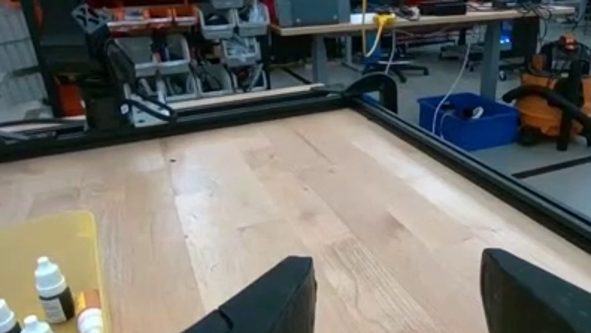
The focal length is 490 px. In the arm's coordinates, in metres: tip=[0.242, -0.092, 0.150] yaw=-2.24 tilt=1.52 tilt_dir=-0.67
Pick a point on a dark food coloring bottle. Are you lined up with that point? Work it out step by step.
Dark food coloring bottle: pixel (57, 300)
Where the gripper would land if lowered straight down: below the image
Gap right in the image ≈ -0.209 m
Gap up in the image ≈ 0.167 m
Image right, in the arm's axes = (cos(yaw), sin(yaw)) = (cos(-2.24), sin(-2.24)) = (-0.620, -0.784)
Image up, in the arm's axes = (-sin(yaw), cos(yaw)) = (0.784, -0.620)
Move = gap right × image right + gap up × image up = -0.209 × (-0.620, -0.784) + 0.167 × (0.784, -0.620) = (0.261, 0.060) m
Goal = tip + move = (0.242, -0.092) + (0.261, 0.060) = (0.503, -0.032) m
Length of the move = √(0.261² + 0.060²) = 0.268 m
Lined up (within 0.02 m)? 0.268 ≥ 0.02, so no
